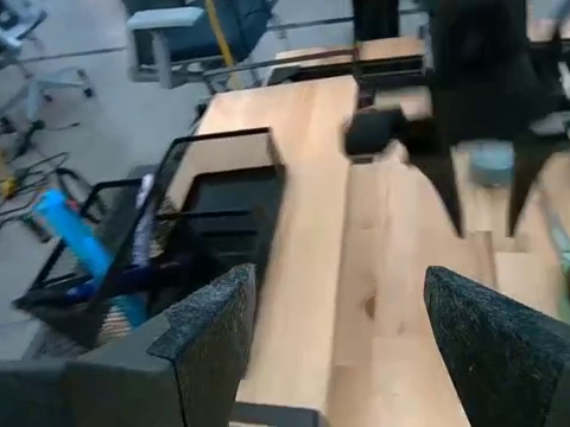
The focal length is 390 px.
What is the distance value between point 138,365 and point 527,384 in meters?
0.063

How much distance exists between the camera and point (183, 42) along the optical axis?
141.7 centimetres

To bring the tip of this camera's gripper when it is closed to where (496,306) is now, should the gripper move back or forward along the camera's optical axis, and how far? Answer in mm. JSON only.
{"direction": "back", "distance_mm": 33}

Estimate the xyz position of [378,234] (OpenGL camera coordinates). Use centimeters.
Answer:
(12.1, -2.7, -49.2)

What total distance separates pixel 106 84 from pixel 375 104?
104.83 inches

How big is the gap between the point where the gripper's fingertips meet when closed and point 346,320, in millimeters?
340

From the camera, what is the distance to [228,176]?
1.318 ft

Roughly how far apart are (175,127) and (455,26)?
7.014ft

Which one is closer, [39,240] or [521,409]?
[521,409]

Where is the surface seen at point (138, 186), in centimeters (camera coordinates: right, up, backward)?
(-10.3, 1.9, -27.8)

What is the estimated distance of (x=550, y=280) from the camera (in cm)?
39.2

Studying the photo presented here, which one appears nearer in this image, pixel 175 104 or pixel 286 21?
pixel 175 104

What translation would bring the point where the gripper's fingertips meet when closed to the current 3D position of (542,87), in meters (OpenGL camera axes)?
(0.108, 0.082, -0.070)

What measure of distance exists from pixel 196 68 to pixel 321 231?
4.556 feet

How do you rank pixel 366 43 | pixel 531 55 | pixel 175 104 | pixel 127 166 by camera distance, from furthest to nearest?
pixel 175 104 → pixel 127 166 → pixel 366 43 → pixel 531 55

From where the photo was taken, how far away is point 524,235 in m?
0.434

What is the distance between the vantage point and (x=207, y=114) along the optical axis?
510 mm

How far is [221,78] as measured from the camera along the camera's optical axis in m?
1.570

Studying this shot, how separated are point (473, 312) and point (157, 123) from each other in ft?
7.819

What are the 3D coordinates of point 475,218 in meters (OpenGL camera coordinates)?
(0.239, -0.007, -0.467)

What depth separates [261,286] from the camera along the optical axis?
0.313 m

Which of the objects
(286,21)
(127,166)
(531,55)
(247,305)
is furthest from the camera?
(286,21)

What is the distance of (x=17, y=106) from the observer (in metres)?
2.689

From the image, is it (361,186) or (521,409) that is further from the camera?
(361,186)

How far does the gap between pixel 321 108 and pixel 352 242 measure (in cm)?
17.3

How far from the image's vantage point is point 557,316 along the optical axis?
0.367m

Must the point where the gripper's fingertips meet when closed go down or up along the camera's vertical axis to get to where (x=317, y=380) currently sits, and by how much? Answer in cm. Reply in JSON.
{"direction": "down", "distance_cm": 9.0}
